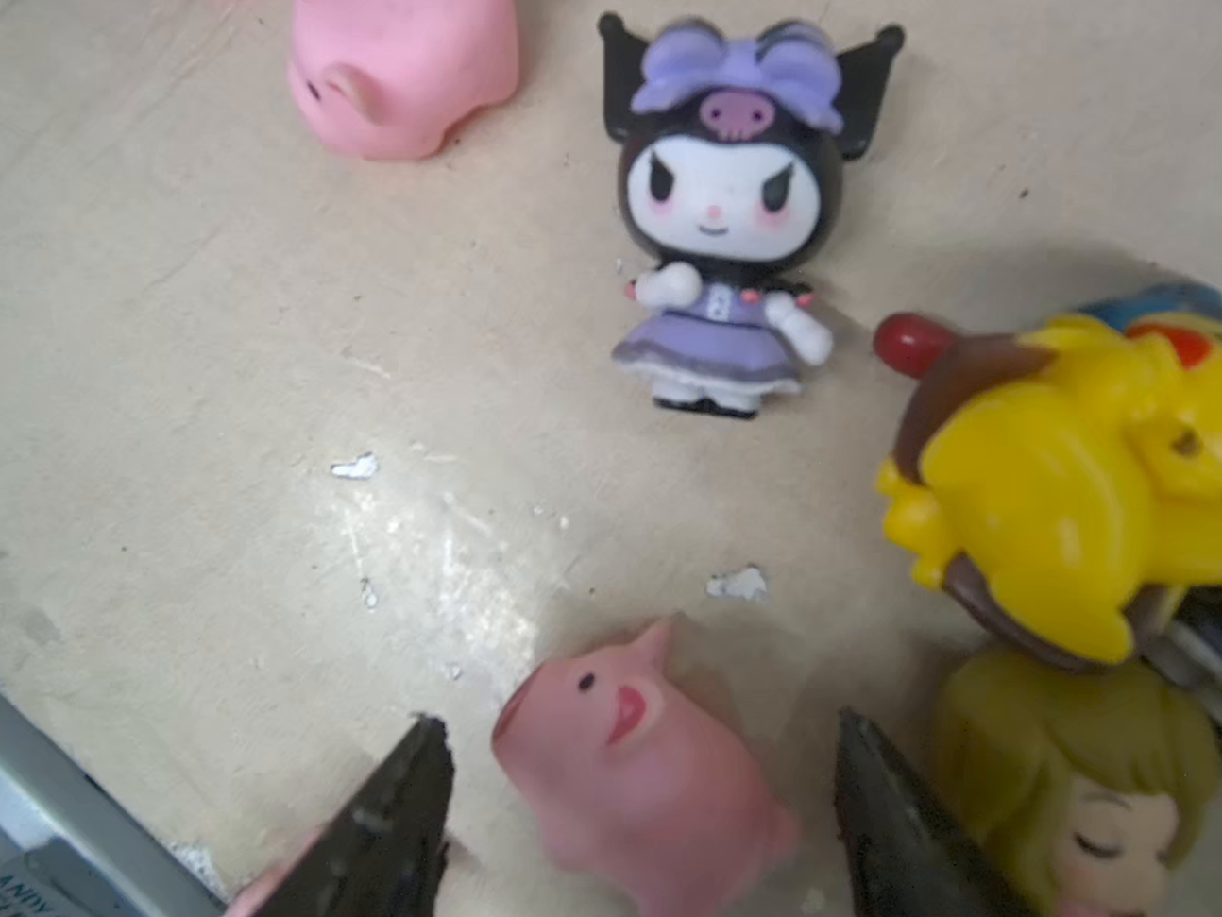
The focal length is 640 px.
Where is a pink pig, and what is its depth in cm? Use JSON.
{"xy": [657, 807], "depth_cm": 9.3}
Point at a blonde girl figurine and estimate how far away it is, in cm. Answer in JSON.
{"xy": [1073, 760], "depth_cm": 8.5}
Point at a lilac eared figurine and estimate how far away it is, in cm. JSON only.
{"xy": [739, 123], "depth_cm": 9.6}
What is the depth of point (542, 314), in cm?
13.0
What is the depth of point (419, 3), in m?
0.11
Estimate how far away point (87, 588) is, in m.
0.14
